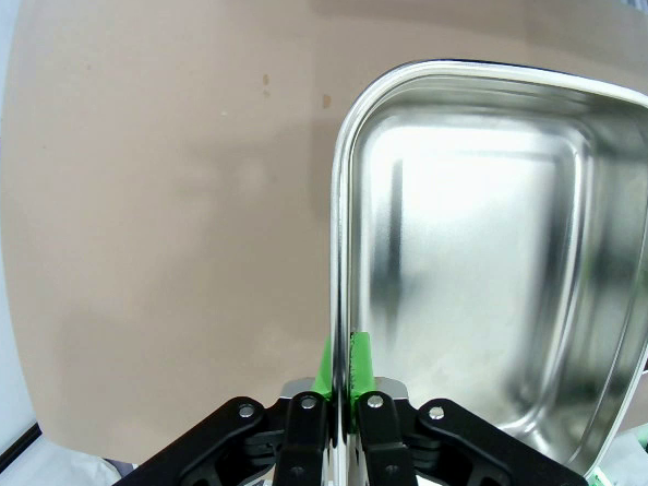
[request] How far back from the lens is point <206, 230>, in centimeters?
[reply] 35.8 centimeters.
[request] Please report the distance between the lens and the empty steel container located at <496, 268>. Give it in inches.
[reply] 8.9 inches.
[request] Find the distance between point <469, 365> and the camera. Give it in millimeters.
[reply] 240 millimeters.
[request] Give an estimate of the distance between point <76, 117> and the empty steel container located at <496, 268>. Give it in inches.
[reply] 15.8 inches.
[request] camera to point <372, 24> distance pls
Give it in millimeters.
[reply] 333 millimeters.
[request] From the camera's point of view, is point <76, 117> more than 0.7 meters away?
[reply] No.
